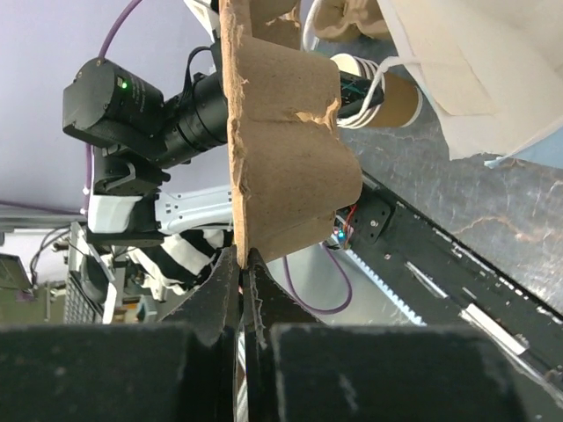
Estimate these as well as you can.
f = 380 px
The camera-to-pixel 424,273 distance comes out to 21 in.
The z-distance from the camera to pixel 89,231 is 21 in.
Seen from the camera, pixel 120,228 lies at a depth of 22 in.
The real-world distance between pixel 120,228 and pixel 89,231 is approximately 2 in.
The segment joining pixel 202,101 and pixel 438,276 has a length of 15 in.
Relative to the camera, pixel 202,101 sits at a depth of 12 in.
